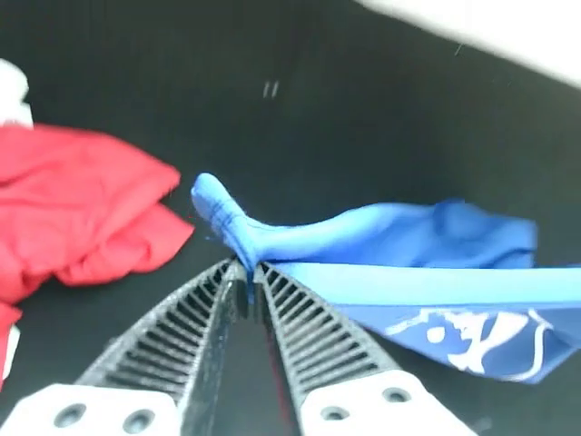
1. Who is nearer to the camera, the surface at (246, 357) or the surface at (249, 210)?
The surface at (246, 357) sits closer.
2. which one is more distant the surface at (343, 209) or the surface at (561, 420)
The surface at (343, 209) lies farther out.
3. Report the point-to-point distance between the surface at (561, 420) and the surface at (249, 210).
I'd say 336 millimetres.
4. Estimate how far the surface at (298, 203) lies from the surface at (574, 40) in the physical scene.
About 367 millimetres apart.
